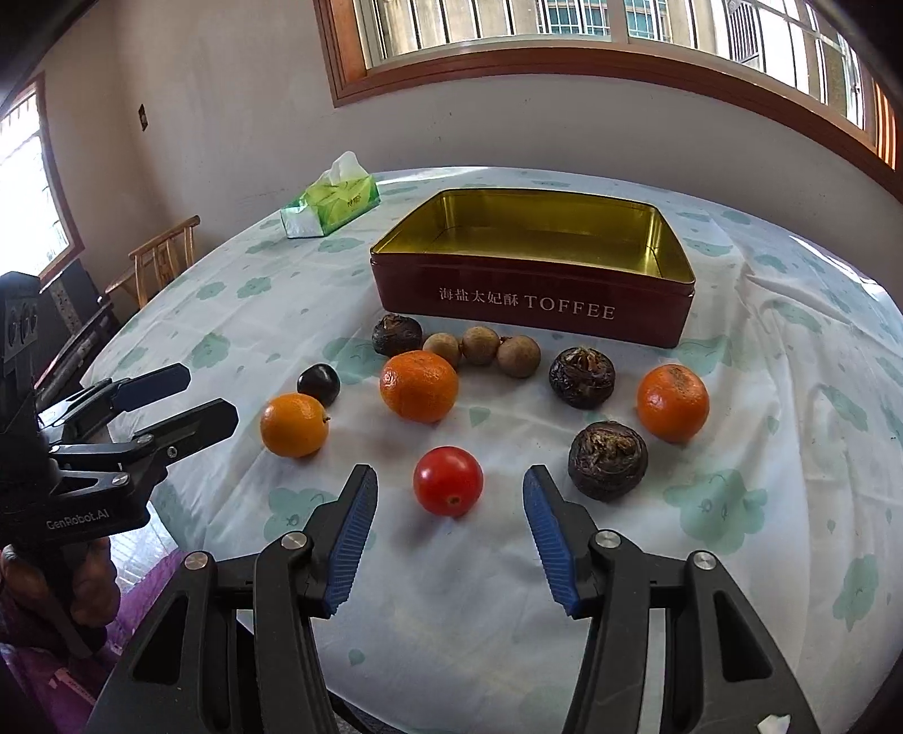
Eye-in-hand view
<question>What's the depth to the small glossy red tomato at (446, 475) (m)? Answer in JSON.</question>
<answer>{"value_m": 0.138}</answer>
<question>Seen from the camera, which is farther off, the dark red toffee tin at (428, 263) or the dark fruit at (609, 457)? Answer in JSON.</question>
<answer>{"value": "dark red toffee tin"}</answer>
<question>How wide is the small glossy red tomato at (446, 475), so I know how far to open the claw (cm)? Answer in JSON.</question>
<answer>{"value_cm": 2.9}</answer>
